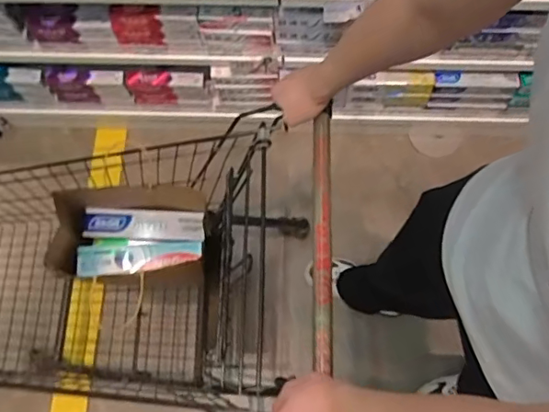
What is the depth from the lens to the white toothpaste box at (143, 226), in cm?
104.5
